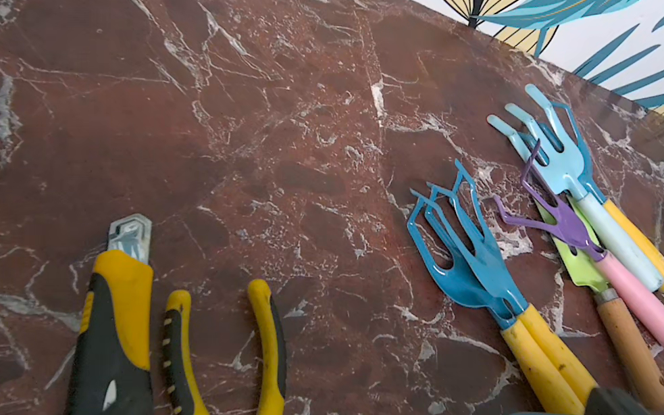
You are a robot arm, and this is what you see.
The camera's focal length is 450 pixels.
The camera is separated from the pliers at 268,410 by 0.24 metres.
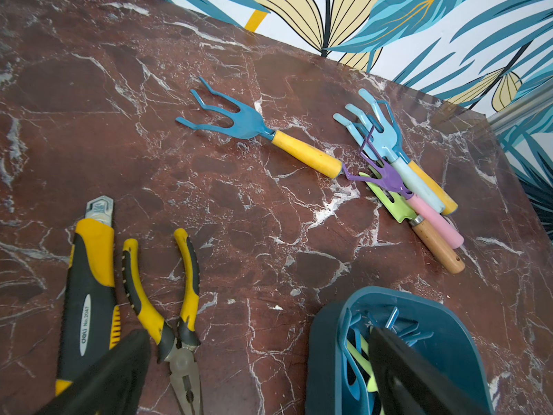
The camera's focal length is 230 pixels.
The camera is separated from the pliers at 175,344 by 0.18 metres.
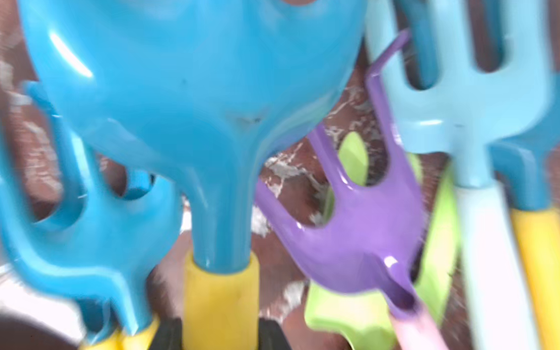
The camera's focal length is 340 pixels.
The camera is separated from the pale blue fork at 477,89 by 0.16 metres.
